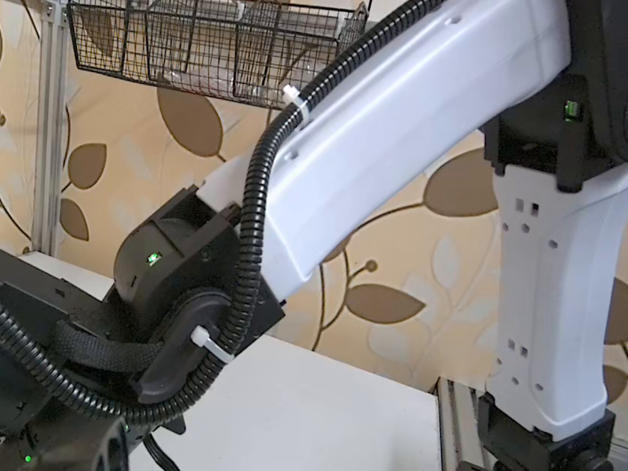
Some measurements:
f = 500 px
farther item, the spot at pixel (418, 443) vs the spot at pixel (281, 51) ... The spot at pixel (281, 51)
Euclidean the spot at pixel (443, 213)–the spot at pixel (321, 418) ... 32 cm
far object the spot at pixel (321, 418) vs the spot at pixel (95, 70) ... The spot at pixel (95, 70)
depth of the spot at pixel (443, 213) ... 77 cm
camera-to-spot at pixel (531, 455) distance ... 43 cm
